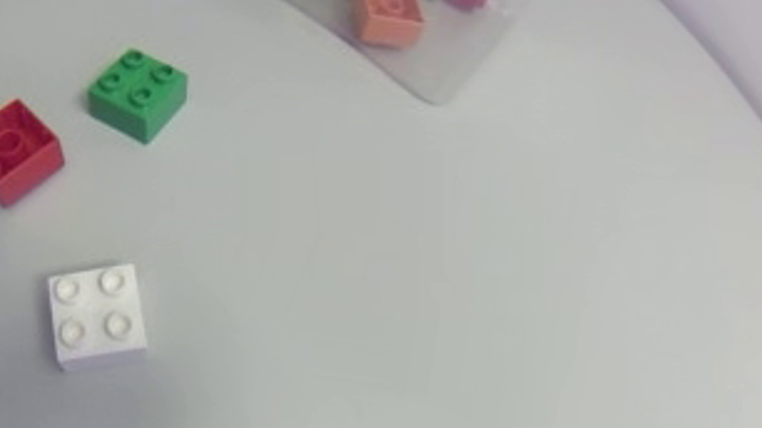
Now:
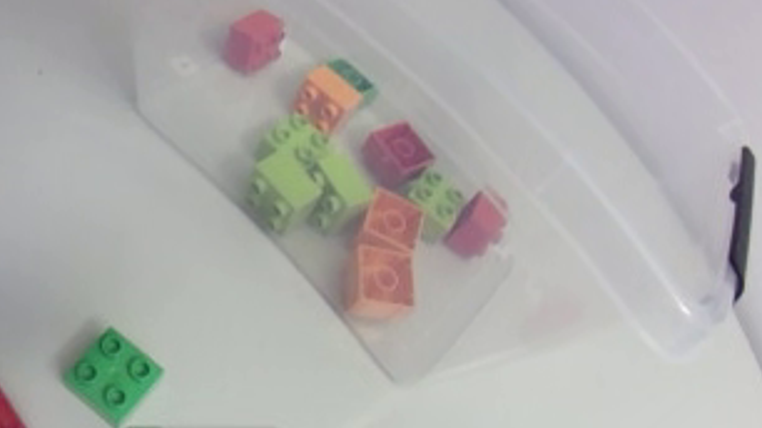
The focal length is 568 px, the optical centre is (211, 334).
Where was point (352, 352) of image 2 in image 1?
[373, 77]
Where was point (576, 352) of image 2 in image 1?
[598, 101]
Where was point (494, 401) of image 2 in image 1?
[526, 128]
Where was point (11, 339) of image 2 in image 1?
[33, 88]
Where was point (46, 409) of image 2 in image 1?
[71, 137]
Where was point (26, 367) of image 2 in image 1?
[49, 107]
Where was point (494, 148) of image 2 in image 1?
out of view
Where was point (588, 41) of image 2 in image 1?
out of view
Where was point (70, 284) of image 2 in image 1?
[89, 41]
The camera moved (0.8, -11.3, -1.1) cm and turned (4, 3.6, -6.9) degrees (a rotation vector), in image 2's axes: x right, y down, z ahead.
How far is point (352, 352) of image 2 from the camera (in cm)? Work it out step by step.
In image 1: (373, 77)
Lens distortion: too large to triangulate
Depth by eye ≈ 28.7 cm
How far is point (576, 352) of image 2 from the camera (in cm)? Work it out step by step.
In image 1: (598, 101)
Lens distortion: too large to triangulate
Depth by eye ≈ 31.8 cm
